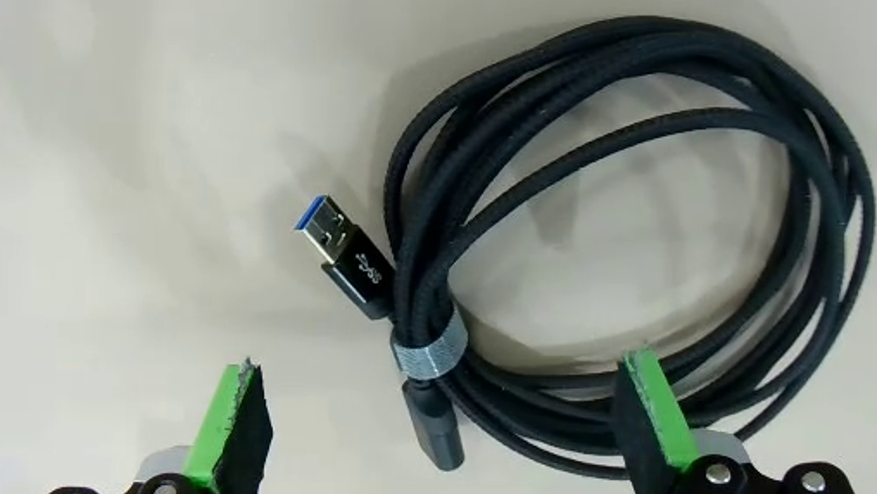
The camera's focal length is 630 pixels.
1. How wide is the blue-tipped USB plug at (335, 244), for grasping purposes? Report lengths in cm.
Around 1.3cm.
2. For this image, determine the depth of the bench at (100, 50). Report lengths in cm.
Around 13.7cm.
